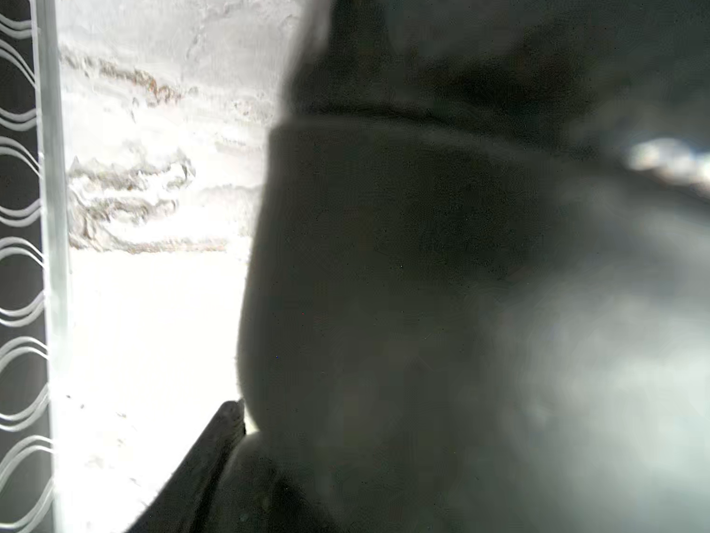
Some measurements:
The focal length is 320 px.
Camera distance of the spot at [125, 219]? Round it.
23 cm.
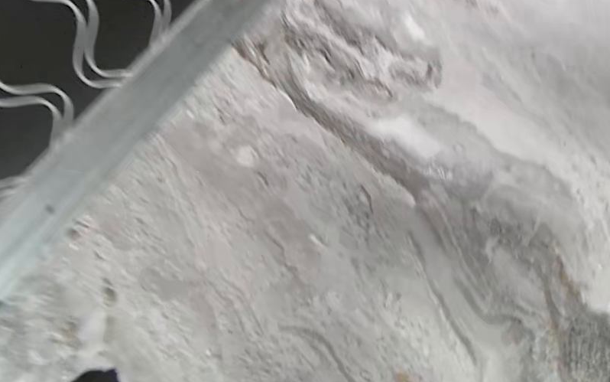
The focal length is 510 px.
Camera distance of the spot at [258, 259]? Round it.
25 cm.
